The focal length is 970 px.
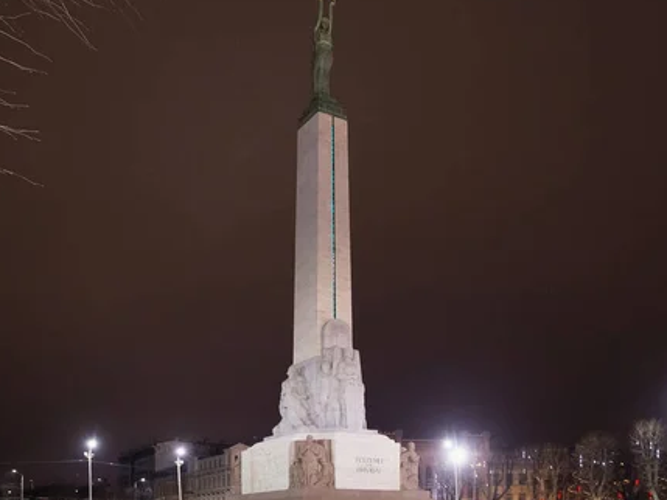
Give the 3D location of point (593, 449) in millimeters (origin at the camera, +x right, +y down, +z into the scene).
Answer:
(19112, 14706, 71426)

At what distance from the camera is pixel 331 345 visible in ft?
127

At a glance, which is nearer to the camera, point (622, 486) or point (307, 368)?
point (307, 368)

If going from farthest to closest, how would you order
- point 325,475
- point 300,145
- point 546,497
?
point 546,497, point 300,145, point 325,475

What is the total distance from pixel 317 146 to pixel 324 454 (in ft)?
42.2

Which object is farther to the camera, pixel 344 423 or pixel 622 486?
pixel 622 486

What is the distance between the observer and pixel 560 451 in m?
76.7

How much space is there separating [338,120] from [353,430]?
13.3m

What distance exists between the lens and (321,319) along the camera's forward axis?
39246 millimetres

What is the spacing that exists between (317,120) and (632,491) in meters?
51.4

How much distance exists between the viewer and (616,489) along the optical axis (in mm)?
78700

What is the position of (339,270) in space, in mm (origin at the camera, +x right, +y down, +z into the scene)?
(255, 863, 39932)

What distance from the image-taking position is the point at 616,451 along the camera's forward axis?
7524 centimetres

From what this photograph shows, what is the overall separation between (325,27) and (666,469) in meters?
44.1

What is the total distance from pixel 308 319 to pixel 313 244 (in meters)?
3.06

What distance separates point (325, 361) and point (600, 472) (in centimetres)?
4077

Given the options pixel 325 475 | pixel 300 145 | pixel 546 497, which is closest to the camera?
pixel 325 475

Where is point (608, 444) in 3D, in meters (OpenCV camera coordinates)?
(20.86, 14.79, 73.56)

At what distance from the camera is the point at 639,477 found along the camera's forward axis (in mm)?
72605

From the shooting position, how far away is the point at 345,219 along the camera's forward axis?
1597 inches

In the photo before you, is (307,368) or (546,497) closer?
(307,368)

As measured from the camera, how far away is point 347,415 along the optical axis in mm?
38298

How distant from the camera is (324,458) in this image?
3593 centimetres
